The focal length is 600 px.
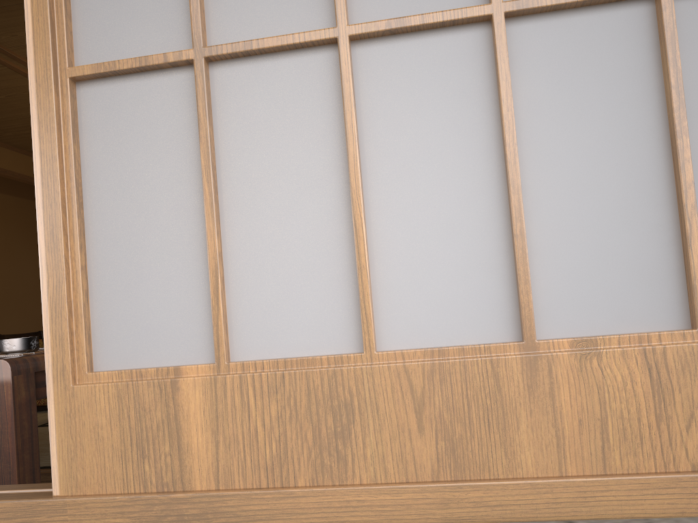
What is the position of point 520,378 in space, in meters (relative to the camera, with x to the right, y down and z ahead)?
(0.14, 0.08, 0.49)

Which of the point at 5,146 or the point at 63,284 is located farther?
the point at 5,146

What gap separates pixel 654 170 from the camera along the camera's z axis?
3.29 metres

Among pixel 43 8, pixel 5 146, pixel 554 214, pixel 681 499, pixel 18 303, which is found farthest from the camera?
pixel 18 303

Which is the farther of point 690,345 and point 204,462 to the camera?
point 204,462

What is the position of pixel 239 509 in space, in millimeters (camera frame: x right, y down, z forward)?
(-93, 200, 512)

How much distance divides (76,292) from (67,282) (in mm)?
12

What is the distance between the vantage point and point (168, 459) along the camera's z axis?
53cm

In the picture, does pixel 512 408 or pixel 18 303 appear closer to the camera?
pixel 512 408

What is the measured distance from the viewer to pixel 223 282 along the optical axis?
55 centimetres

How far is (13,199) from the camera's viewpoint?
24.7ft

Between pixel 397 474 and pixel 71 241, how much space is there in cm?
36

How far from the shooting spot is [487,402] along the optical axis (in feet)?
1.61

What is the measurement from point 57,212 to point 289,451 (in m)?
0.30

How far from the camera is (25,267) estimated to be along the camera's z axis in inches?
300

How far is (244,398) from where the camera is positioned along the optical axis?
521 millimetres

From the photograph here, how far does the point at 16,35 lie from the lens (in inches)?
157

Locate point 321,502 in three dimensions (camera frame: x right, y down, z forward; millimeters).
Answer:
(-23, 191, 502)

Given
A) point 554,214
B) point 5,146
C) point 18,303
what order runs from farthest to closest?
1. point 18,303
2. point 5,146
3. point 554,214

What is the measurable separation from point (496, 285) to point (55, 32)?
3325 millimetres

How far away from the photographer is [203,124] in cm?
54

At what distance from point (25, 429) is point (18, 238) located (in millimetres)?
7190

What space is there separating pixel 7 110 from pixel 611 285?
16.8 ft
